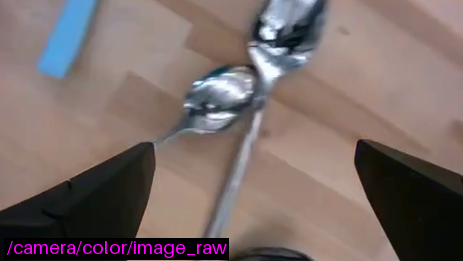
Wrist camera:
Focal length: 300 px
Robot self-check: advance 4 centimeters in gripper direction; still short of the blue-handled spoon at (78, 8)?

yes

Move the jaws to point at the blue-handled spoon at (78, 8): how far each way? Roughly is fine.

left: 10 centimeters, up: 5 centimeters

